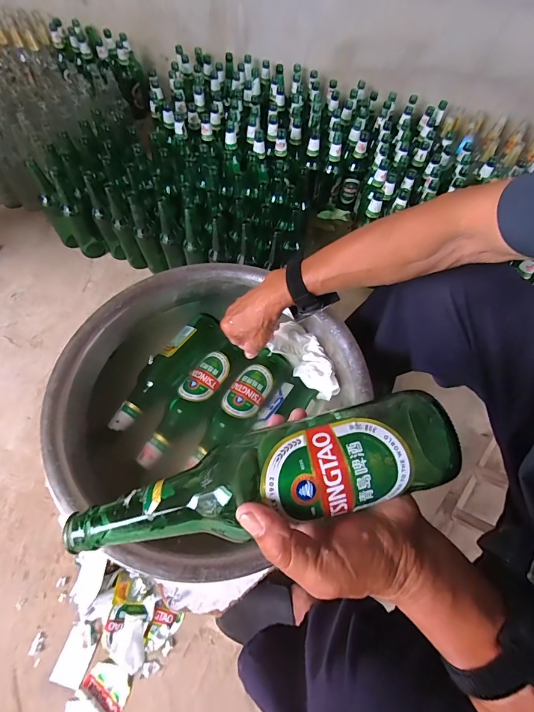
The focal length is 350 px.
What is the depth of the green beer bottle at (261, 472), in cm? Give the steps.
Edge pixels: (63, 537), (455, 429)
Actual span: about 28.2 cm
Span in pixels = sqrt((455 - 63)^2 + (537 - 429)^2) = 407 px
Depth = focal length * actual span / span in pixels = 350 * 28.2 / 407 = 24.3 cm
